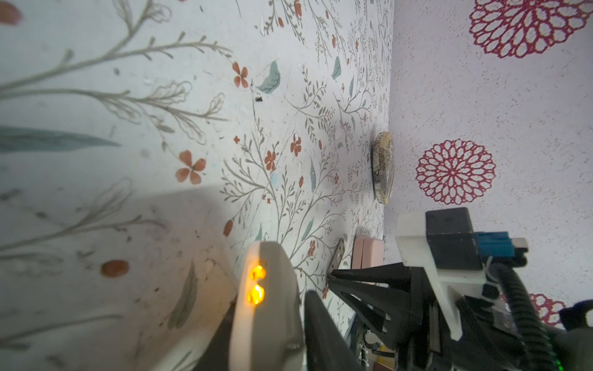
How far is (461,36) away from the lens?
0.531 meters

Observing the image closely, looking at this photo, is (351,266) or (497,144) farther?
(497,144)

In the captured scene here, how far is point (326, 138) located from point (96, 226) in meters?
0.194

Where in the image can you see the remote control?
[272, 324]

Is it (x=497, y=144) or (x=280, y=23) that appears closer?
(x=280, y=23)

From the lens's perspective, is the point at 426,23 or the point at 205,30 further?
the point at 426,23

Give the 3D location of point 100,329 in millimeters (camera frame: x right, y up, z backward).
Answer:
(-57, -44, -67)

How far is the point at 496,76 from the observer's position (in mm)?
508

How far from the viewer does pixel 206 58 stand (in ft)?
0.306

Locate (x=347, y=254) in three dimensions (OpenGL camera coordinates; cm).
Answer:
(10.2, -10.0, -30.9)

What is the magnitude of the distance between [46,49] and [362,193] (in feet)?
1.251

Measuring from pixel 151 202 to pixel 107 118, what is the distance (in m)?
0.029

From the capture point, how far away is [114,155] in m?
0.067

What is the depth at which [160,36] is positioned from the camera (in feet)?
0.252

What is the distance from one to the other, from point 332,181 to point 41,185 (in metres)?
0.221

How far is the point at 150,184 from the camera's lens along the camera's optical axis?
0.253 ft

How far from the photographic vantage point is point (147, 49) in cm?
7.3

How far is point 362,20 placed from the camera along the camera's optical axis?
307 mm
